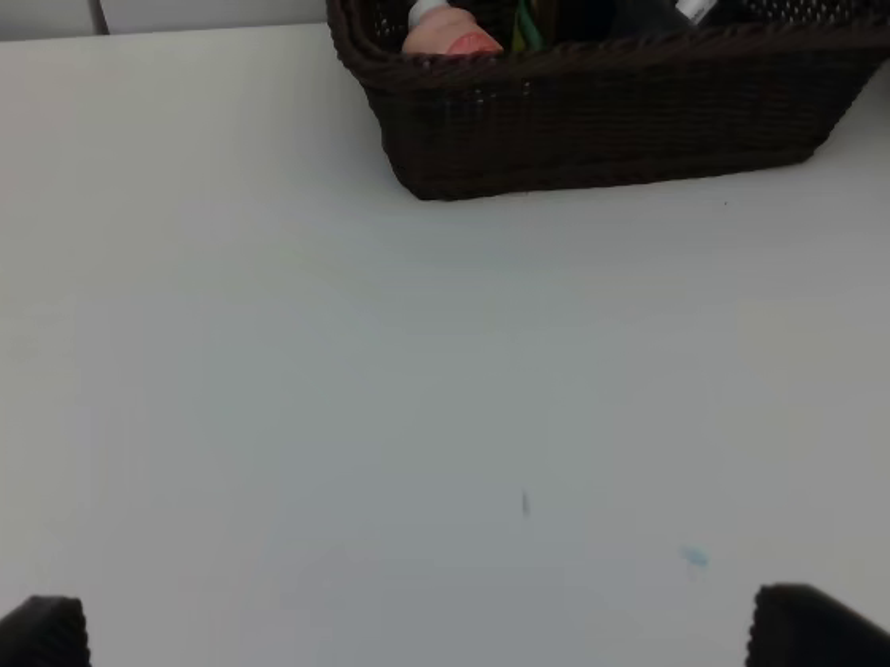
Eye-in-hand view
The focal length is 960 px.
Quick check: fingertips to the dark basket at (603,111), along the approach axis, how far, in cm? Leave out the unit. 37.4
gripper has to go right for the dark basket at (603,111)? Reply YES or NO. YES
